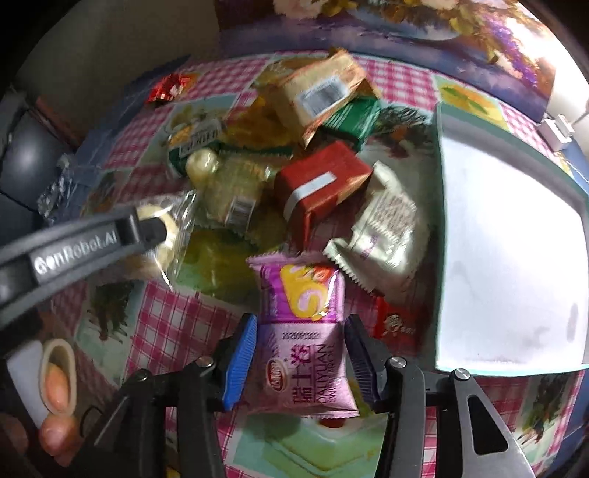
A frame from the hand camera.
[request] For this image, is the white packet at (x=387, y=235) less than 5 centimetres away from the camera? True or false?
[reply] false
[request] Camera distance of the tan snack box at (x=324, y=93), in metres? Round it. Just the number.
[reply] 0.13
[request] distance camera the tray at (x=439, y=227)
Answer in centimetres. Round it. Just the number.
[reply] 13
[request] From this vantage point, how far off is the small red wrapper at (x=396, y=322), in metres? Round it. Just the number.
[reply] 0.13
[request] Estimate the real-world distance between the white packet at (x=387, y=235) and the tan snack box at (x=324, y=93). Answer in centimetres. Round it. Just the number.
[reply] 11
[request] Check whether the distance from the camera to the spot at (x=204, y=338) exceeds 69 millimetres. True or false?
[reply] true
